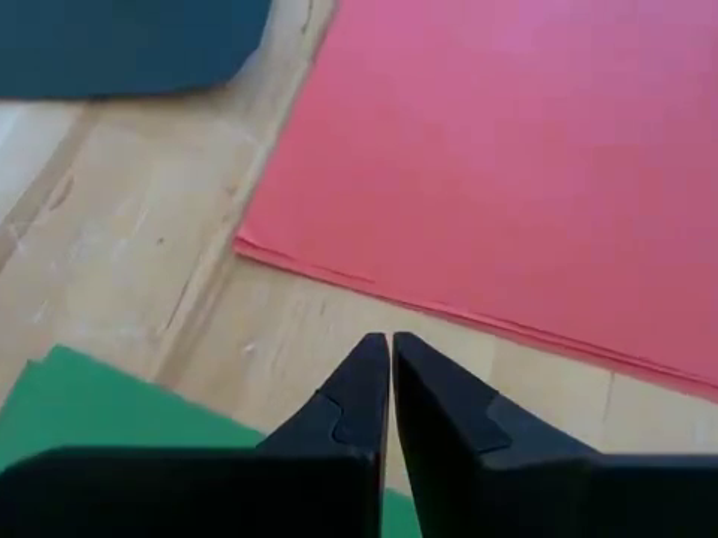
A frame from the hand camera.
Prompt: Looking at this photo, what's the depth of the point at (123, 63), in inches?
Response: 10.2 inches.

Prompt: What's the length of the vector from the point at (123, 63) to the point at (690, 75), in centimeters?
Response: Straight line: 29.8 centimeters.

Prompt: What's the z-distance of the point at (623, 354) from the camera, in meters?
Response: Estimated at 0.199 meters.

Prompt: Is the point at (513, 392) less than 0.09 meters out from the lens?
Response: no

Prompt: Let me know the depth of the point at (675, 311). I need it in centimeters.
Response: I'd estimate 20.7 centimeters.

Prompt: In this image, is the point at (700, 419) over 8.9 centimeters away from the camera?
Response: yes

